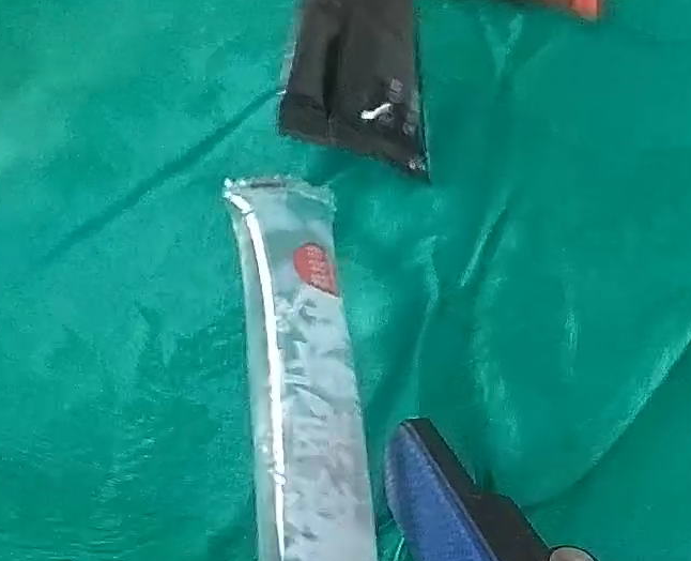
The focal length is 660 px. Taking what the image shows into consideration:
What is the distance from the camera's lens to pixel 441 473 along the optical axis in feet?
0.328

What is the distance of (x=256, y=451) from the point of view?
12.6cm

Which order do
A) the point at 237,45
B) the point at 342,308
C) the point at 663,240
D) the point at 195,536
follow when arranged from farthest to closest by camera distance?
1. the point at 237,45
2. the point at 663,240
3. the point at 342,308
4. the point at 195,536

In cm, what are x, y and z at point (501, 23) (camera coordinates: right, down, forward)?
(6.1, -9.1, 22.5)

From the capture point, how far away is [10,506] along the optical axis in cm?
12.1

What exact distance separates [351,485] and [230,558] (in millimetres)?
27

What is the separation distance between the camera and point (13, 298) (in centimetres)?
15.6

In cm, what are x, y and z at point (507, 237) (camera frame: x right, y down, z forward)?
(4.2, -1.1, 16.6)

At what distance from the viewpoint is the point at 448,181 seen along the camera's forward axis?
0.178m

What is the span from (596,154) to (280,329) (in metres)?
0.111

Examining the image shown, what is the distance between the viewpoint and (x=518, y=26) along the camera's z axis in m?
0.224

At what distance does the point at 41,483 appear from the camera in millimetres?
125

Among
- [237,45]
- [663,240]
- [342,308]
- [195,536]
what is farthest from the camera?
[237,45]

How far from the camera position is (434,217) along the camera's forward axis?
16.9 cm

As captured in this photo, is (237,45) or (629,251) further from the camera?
(237,45)

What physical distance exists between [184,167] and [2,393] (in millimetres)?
82

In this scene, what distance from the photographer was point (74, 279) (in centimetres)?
15.8

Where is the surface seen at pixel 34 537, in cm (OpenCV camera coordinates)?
(-6.1, 5.5, 11.8)

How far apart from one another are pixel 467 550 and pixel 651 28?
0.717ft

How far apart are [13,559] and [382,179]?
0.131 m

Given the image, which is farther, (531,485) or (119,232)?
(119,232)

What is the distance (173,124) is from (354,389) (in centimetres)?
10.8

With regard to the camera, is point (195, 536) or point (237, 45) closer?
point (195, 536)
